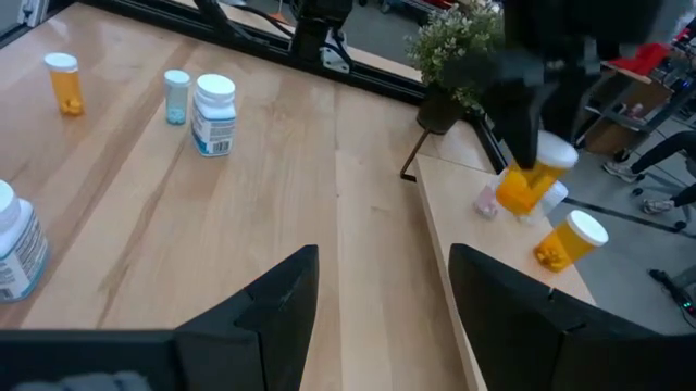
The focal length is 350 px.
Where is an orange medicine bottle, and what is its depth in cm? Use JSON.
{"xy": [525, 185], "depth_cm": 30.7}
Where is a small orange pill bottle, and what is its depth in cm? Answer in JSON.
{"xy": [61, 63], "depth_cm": 34.4}
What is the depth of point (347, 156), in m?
0.504
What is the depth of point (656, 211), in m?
2.806
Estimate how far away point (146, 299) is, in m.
0.281
